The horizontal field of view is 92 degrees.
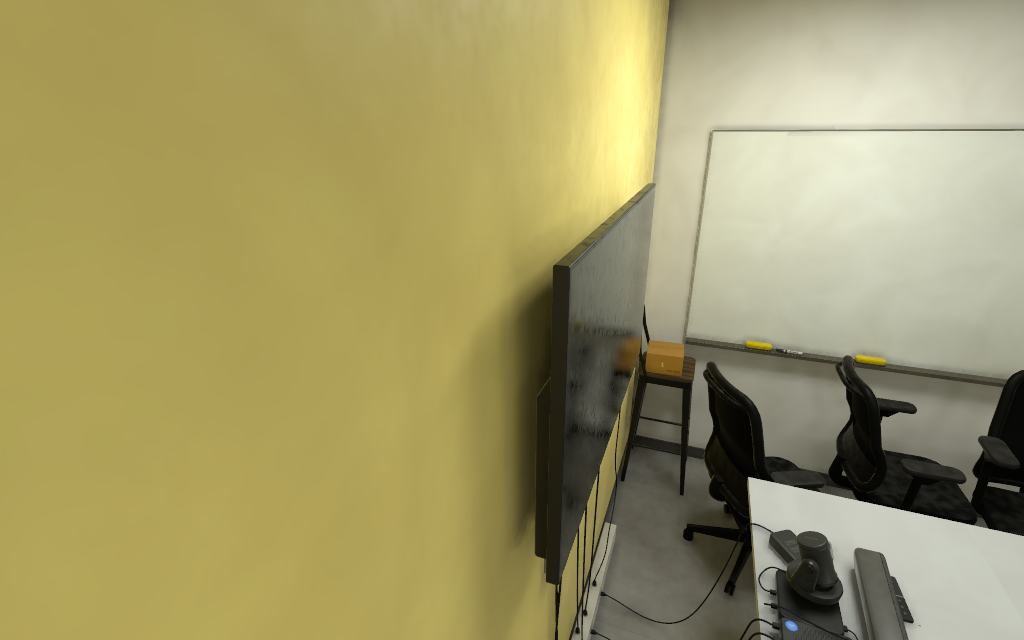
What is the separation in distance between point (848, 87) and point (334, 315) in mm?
2818

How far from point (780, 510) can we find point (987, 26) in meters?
2.240

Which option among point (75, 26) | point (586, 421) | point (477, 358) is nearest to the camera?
point (75, 26)

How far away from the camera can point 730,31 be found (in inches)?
96.56

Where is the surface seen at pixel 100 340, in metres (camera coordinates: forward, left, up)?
(0.287, 0.238, -0.012)

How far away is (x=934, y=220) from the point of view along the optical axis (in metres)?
2.404

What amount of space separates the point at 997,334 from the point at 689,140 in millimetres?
1809

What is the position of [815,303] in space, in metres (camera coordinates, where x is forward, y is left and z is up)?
(2.723, -1.670, 0.091)

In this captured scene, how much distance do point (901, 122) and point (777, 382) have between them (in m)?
1.471

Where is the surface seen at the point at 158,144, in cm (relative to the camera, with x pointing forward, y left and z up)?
(30.3, 21.6, 10.7)

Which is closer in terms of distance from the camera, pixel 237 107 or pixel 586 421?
pixel 237 107

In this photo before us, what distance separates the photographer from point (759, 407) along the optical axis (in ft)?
10.033

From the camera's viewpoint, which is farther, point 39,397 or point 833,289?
point 833,289

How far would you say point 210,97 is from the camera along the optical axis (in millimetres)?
330

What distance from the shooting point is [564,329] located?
849 millimetres

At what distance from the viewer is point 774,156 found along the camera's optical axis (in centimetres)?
255.3

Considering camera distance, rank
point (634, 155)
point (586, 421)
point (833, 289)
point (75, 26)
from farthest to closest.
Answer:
point (833, 289) > point (634, 155) > point (586, 421) > point (75, 26)

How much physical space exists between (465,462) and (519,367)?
258mm

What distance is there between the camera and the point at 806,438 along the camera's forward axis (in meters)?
3.019

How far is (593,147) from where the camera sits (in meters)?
1.369

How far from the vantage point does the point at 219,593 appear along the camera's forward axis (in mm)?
388

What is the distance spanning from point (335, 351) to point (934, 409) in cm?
336.7

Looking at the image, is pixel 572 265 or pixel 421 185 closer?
pixel 421 185
